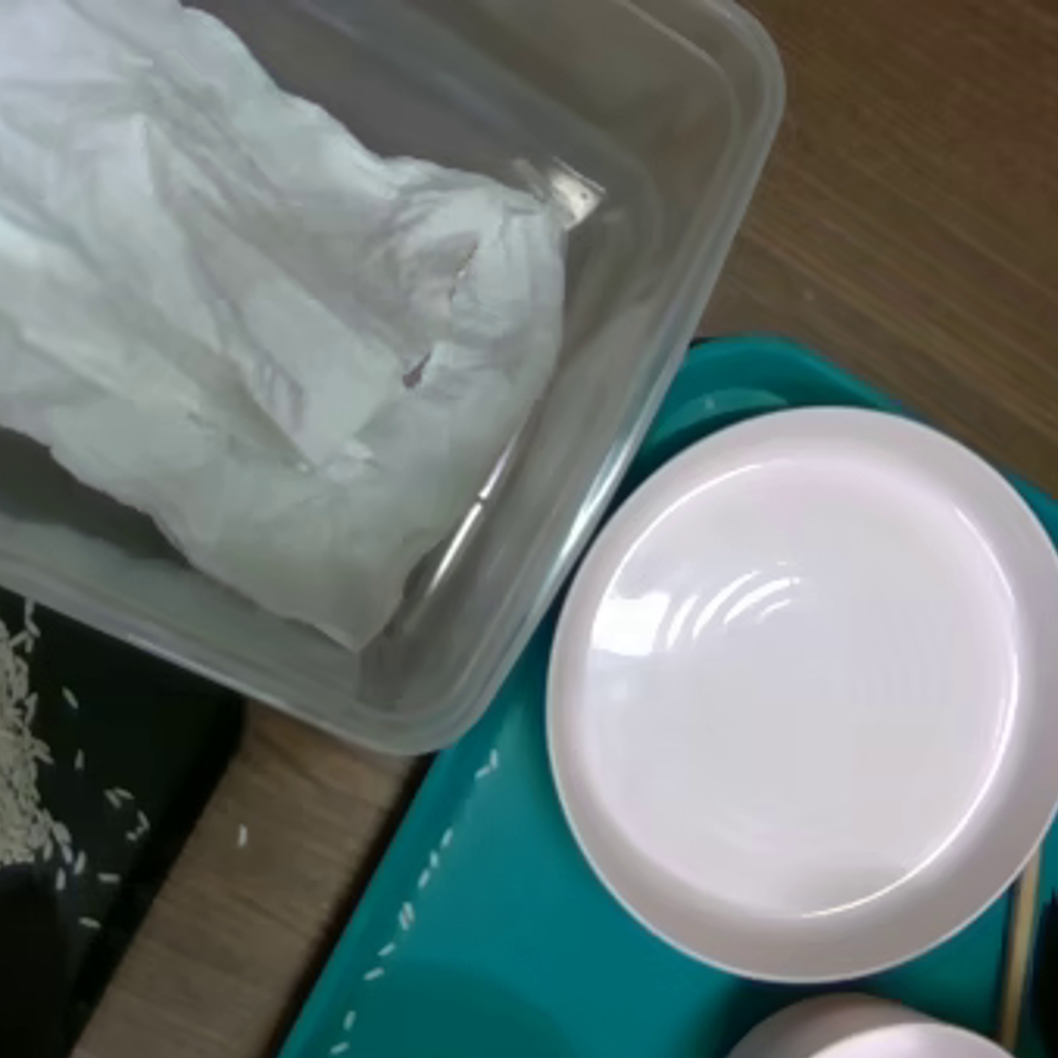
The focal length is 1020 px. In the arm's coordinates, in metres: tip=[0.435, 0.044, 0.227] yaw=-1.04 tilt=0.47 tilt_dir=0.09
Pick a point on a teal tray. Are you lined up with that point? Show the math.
Teal tray: at (507, 1009)
Going straight down, the gripper lands at: (422, 697)
Offset right in the picture: about 0.037 m
Offset up in the picture: about -0.121 m
Picture right, in the arm's axes = (cos(yaw), sin(yaw)) = (cos(-1.04), sin(-1.04)) = (0.506, -0.862)
Picture up, in the arm's axes = (-sin(yaw), cos(yaw)) = (0.862, 0.506)
Move = offset right * picture right + offset up * picture up = 0.037 * (0.506, -0.862) + (-0.121) * (0.862, 0.506) = (-0.086, -0.093) m
Target = tip + move = (0.435, 0.044) + (-0.086, -0.093) = (0.349, -0.049) m
Length of the move = sqrt((-0.086)^2 + (-0.093)^2) = 0.127 m
Lined up (within 0.02 m)? 0.127 >= 0.02, so no
